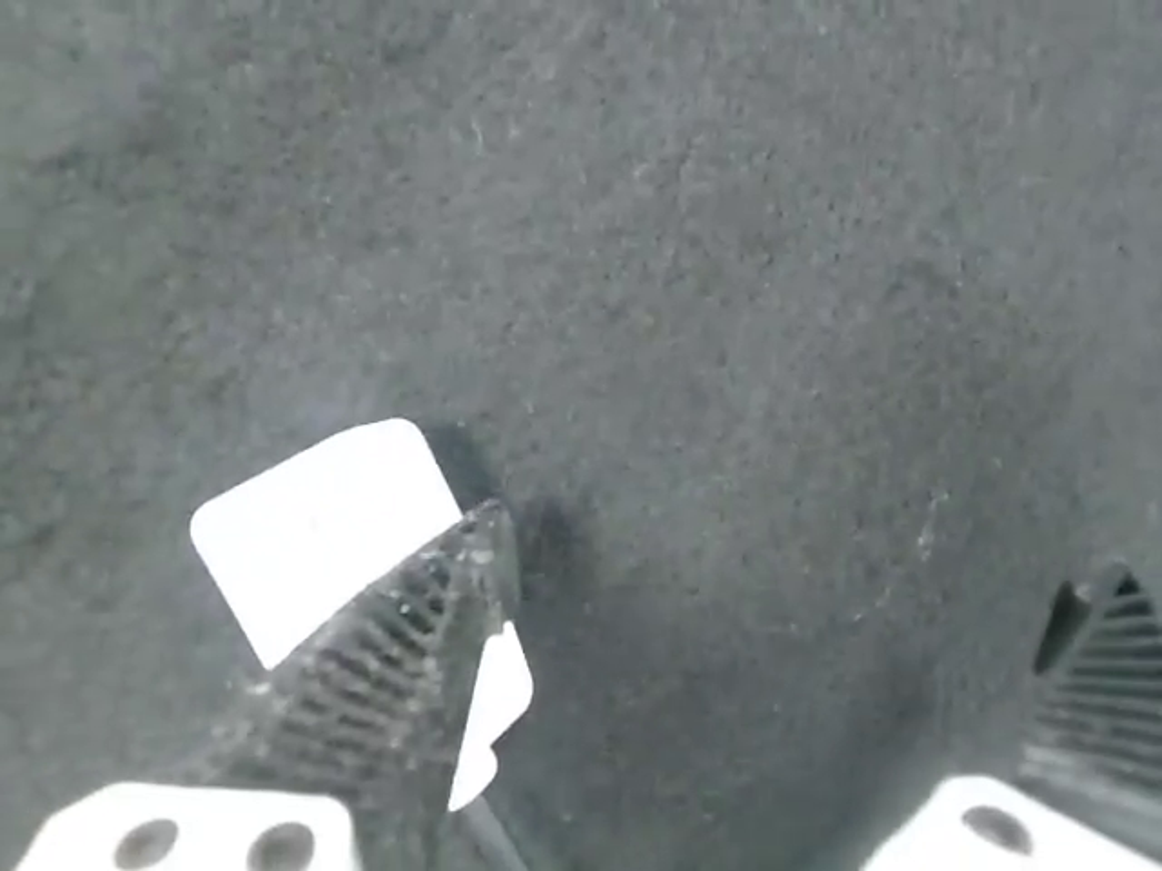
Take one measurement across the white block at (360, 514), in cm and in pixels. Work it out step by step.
True span ≈ 3.7 cm
Endpoints: (223, 594), (440, 469)
Span in pixels = sqrt((440 - 223)^2 + (594 - 469)^2) = 250 px
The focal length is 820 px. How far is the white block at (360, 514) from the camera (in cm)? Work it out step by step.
Distance = focal length * true span / span in pixels = 820 * 3.7 / 250 = 12.1 cm
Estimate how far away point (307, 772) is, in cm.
8.0
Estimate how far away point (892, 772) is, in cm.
14.8
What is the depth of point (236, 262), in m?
0.12
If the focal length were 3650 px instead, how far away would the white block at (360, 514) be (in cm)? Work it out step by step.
Distance = focal length * true span / span in pixels = 3650 * 3.7 / 250 = 54.0 cm
